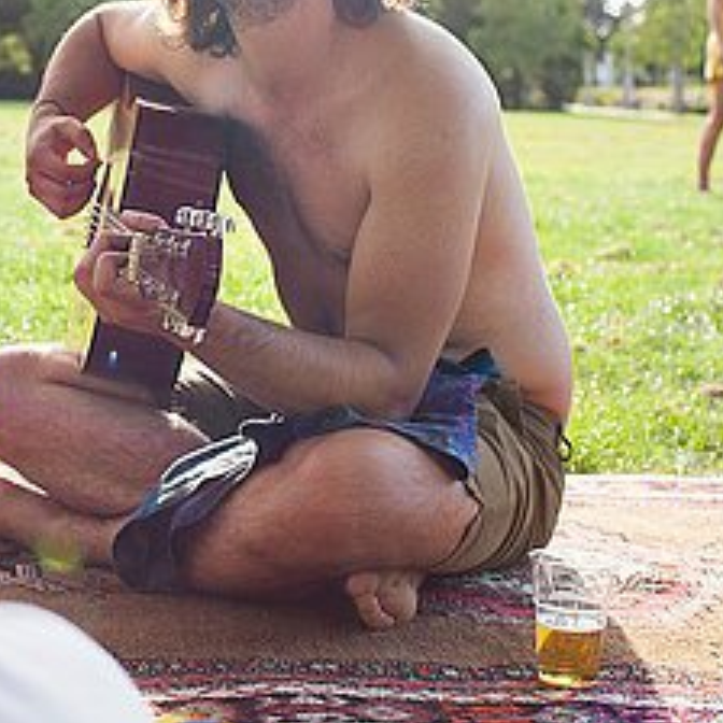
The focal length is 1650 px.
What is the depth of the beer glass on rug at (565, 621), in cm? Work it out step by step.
Edge pixels: (560, 556), (566, 688)
Real size ≈ 26.3 cm
Apparent size = √((566 - 560)² + (688 - 556)²) = 132 px
Distance from the camera = focal length × real size / apparent size = 1650 × 26.3 / 132 = 328.8 cm
